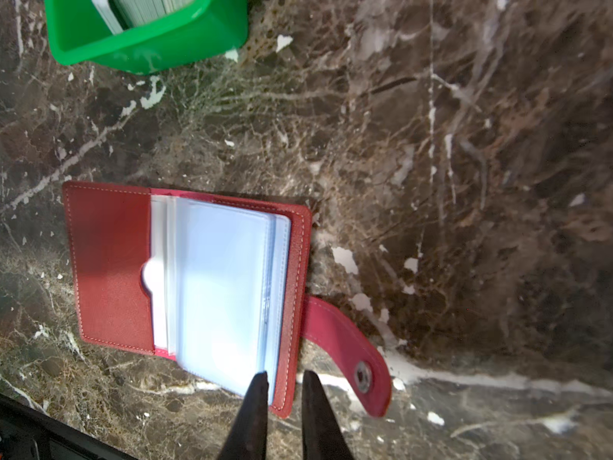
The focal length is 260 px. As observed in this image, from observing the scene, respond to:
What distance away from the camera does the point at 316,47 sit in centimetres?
11.9

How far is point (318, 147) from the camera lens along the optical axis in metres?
0.123

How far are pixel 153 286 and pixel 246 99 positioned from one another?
0.385ft

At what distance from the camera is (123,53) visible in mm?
113

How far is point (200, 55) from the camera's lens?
13.1 centimetres

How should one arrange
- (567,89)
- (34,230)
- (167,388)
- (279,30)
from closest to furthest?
(567,89), (279,30), (167,388), (34,230)

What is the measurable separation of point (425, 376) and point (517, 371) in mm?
33

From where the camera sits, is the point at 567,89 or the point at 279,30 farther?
the point at 279,30

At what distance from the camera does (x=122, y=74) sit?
0.154 meters

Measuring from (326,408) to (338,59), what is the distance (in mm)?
125

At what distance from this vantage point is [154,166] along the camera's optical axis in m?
0.154

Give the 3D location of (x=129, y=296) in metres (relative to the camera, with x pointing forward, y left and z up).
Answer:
(0.155, 0.115, -0.040)

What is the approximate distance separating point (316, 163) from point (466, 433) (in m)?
0.129

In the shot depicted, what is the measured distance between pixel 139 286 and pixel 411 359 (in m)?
0.158

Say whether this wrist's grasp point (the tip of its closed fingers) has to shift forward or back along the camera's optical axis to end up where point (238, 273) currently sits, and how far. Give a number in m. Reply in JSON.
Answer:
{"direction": "forward", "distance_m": 0.039}

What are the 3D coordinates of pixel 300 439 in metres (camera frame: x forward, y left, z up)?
(0.141, 0.004, -0.110)

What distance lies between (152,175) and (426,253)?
15.8 cm

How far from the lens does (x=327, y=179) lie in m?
0.123

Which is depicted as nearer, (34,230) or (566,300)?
(566,300)

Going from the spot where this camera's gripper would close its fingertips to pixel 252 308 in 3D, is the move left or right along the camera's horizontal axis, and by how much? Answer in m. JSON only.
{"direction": "left", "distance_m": 0.019}

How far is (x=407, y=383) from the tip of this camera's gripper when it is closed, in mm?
64

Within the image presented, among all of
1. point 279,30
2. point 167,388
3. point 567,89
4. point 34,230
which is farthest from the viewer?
point 34,230

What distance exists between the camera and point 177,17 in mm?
92

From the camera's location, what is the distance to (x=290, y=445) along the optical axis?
143 mm

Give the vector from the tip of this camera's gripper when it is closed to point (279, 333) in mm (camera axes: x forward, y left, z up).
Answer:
(37, 4, 4)

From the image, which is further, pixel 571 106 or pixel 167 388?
pixel 167 388

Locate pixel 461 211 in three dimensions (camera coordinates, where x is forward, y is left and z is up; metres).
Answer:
(0.109, -0.061, 0.007)
